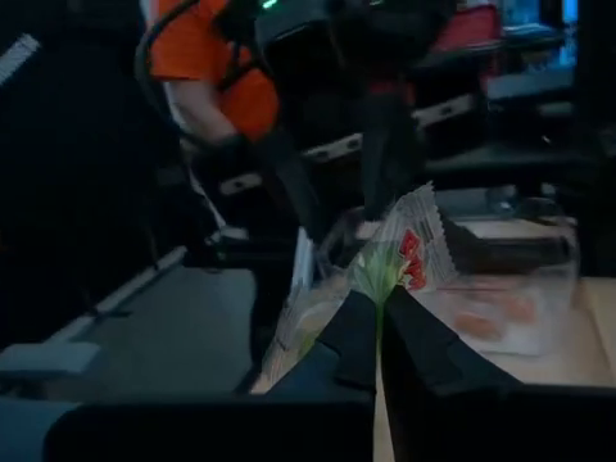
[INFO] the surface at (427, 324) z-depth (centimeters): 8.0
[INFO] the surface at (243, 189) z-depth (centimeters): 27.6
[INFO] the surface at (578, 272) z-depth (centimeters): 50.7
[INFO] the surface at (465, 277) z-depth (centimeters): 54.7
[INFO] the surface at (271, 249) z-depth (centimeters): 74.1
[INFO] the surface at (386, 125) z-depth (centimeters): 23.1
